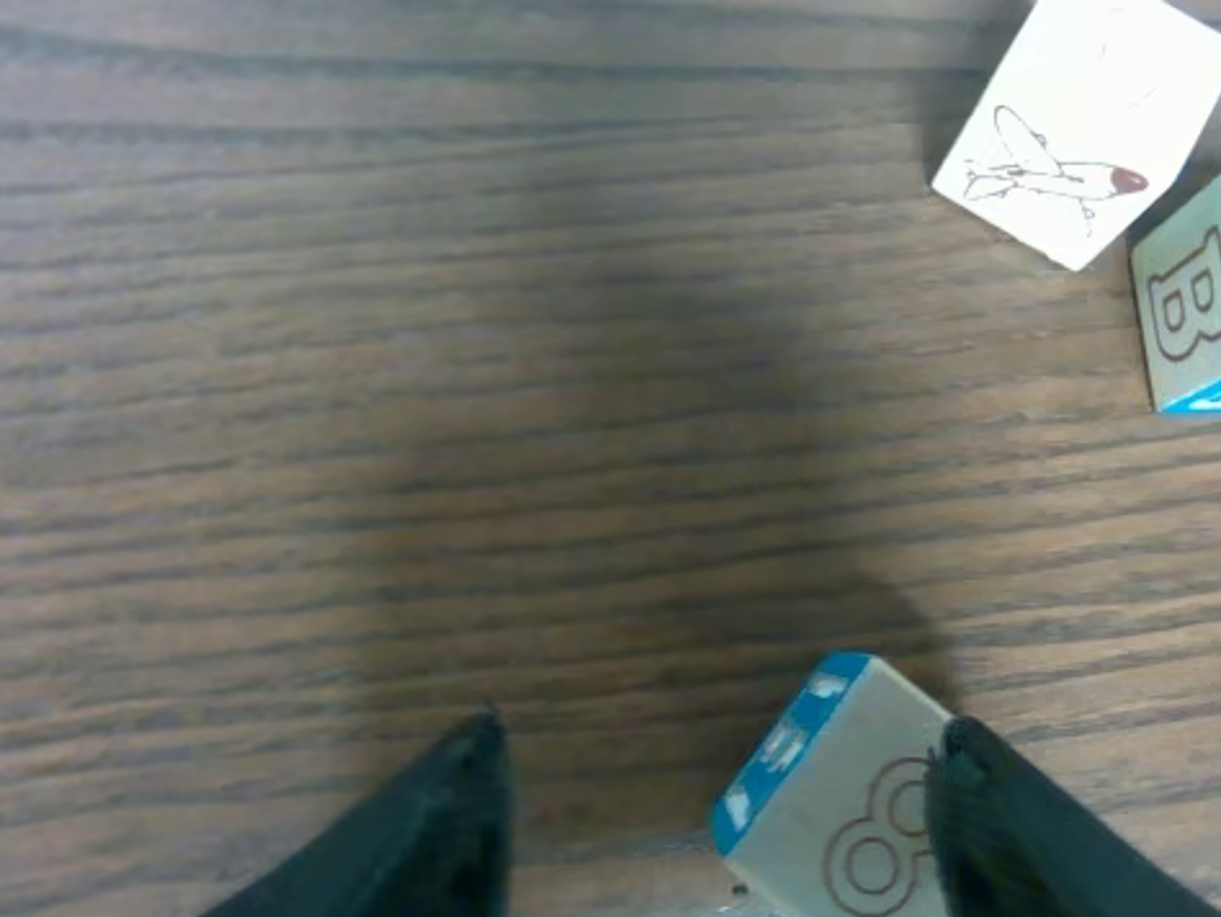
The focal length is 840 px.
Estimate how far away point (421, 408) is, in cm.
13.4
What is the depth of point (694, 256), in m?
0.144
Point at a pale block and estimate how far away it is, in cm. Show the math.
Position in the image: (1067, 155)
Opposite edges: (998, 67), (1179, 171)
Span in the image = sqrt((1179 - 998)**2 + (171 - 67)**2) = 209 px
Real span ~ 3.1 cm
Depth = focal length * real span / span in the image = 840 * 3.1 / 209 = 12.5 cm
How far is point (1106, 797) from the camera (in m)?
0.130
